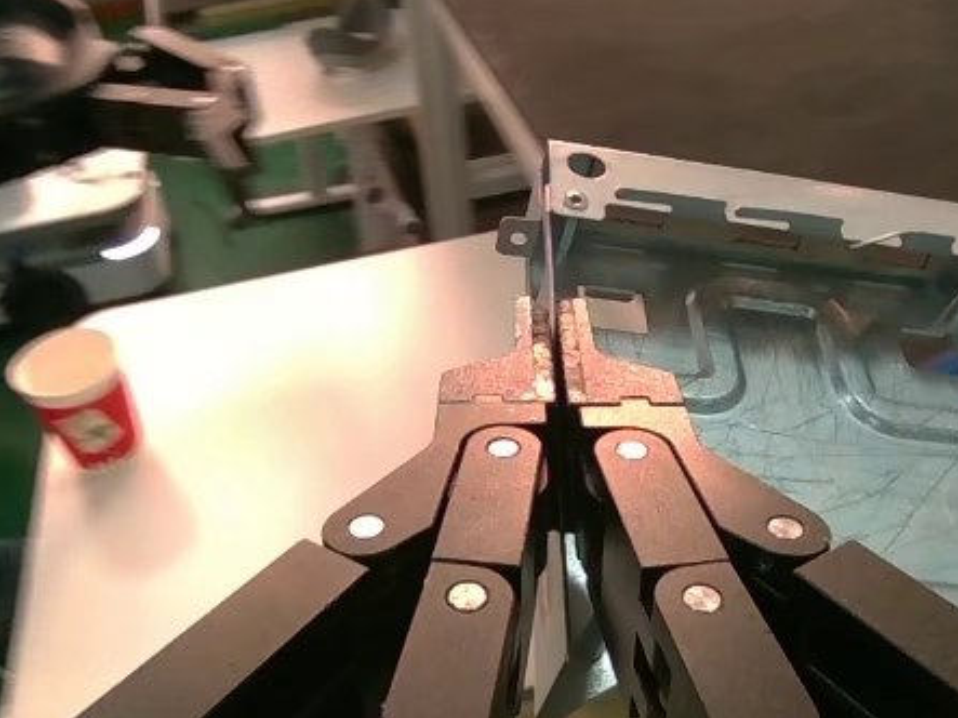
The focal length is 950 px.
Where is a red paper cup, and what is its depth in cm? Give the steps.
Pixel: (65, 379)
Edges: (42, 338), (131, 453)
Size in pixels = √((131 − 42)² + (453 − 338)²) = 145 px
Physical size ≈ 12.6 cm
Depth = focal length × physical size / size in pixels = 950 × 12.6 / 145 = 82.6 cm
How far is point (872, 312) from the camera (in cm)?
19.7
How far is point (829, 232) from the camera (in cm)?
18.7
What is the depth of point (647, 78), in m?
0.834
